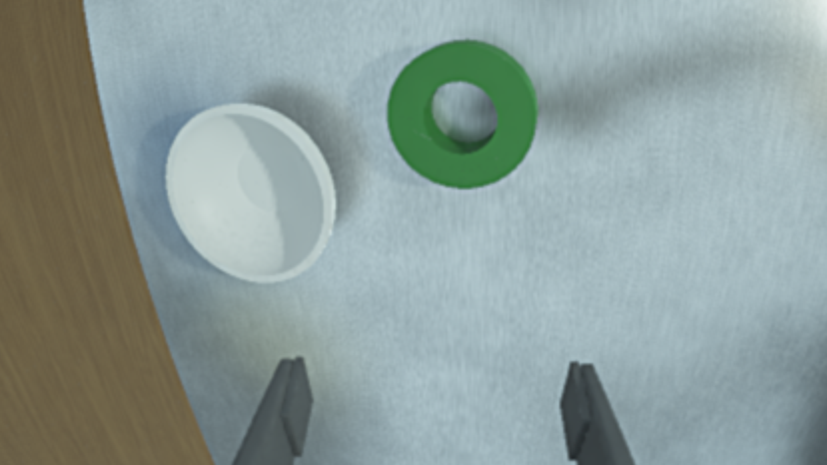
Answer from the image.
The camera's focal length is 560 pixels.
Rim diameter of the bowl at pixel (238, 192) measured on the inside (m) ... 0.086
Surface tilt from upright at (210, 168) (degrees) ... 51
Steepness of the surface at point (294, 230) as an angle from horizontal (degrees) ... 37
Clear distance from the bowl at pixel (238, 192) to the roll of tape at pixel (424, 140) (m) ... 0.033
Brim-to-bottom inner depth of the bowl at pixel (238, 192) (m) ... 0.028
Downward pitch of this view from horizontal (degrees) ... 61
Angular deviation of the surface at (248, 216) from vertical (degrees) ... 59
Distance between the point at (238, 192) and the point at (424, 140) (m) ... 0.115
